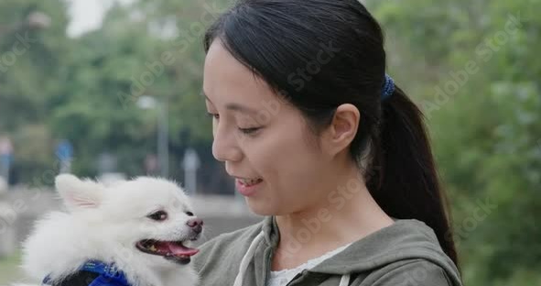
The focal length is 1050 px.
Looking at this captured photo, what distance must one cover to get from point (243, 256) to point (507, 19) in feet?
48.3

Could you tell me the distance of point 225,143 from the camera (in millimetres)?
2581

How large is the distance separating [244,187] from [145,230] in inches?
22.9

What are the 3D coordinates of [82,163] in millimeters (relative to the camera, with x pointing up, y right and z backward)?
(-1259, -11521, -64354)

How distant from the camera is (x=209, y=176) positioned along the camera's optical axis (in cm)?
6748

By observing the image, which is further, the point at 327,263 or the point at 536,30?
the point at 536,30

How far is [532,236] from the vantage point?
17498 millimetres

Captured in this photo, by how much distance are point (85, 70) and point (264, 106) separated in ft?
202

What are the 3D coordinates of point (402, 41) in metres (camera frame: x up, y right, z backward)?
(2.45, 3.20, -25.88)

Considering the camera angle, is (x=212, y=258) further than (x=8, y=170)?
No

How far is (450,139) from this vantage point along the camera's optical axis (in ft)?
65.8

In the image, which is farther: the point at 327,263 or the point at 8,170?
the point at 8,170

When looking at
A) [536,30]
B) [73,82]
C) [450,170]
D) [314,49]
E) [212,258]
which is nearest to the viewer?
[314,49]

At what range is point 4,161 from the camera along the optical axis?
61.6 m

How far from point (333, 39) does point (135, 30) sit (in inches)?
2329

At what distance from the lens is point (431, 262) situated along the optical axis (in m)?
2.46

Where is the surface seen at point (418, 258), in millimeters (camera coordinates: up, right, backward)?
(-268, 345, -2466)

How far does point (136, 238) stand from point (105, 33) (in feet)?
201

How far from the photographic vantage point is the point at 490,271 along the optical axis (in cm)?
1822

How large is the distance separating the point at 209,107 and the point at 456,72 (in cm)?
1886

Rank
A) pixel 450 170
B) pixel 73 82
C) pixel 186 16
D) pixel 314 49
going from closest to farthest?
pixel 314 49
pixel 450 170
pixel 186 16
pixel 73 82

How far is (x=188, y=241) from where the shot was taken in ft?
10.5

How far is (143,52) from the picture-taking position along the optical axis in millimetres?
59829
